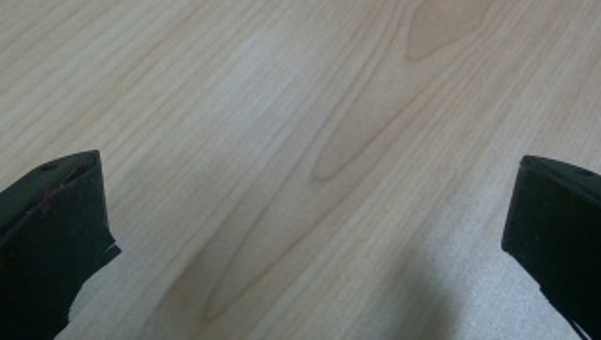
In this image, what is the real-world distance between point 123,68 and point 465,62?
12.3 centimetres

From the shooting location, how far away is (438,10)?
0.162m

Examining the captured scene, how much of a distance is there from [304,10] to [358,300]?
108 millimetres

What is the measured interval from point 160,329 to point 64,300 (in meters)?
0.042

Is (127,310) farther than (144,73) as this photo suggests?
No

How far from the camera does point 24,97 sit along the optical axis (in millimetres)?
140

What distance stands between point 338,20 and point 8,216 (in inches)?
5.17

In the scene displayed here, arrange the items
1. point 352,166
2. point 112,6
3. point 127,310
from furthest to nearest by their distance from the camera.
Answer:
point 112,6 > point 352,166 > point 127,310

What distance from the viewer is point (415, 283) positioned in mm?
117

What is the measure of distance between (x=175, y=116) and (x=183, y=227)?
1.56 inches

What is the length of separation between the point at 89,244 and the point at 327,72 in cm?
9.8

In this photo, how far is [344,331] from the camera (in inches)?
4.38

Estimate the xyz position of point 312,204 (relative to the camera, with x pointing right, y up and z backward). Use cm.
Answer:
(0.3, -1.0, -12.6)

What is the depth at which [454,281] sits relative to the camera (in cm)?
11.8

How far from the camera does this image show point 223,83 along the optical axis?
0.144 m

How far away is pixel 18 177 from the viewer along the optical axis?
126 mm

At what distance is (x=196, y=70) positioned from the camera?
146mm

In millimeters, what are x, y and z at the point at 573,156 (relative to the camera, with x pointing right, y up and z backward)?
(84, 4, -136)

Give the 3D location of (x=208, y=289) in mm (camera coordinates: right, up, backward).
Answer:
(-26, -33, -114)

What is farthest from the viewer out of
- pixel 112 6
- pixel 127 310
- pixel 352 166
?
pixel 112 6

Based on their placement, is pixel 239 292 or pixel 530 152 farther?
pixel 530 152

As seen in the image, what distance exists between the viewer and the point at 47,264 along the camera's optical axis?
6.7 centimetres
